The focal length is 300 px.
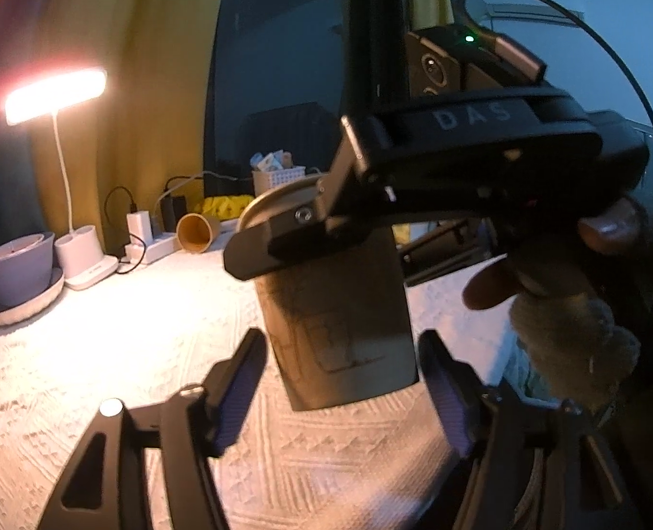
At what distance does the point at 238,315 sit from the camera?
0.30 meters

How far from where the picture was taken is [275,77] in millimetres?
921

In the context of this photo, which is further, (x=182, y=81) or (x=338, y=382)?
(x=182, y=81)

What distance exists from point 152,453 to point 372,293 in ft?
0.56

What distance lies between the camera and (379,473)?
0.13 meters

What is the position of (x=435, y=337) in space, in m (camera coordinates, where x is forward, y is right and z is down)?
(0.103, 0.041, 0.028)

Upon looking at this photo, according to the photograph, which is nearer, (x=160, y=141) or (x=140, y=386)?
(x=140, y=386)

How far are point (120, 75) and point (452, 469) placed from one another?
684 millimetres

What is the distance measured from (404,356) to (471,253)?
0.07 metres

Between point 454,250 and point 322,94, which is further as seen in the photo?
point 322,94

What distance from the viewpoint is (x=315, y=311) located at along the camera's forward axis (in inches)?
3.85

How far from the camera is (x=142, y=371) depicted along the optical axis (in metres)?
0.20

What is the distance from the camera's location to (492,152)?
0.06 metres

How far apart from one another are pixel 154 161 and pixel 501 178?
0.58m

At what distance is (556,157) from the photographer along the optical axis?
0.192 feet

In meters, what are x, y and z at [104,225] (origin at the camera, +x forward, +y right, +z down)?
(0.431, -0.416, -0.072)

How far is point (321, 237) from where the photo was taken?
9.1 cm

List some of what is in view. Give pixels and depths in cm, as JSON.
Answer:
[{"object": "cup", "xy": [341, 325], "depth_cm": 9.7}]
